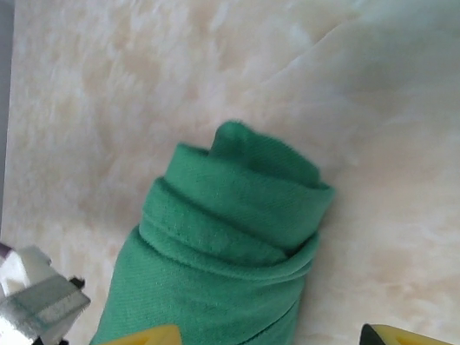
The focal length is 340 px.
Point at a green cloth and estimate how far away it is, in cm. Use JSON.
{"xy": [215, 260], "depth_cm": 15.2}
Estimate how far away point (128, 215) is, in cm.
35.8
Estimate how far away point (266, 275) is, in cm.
16.3
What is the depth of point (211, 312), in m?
0.157
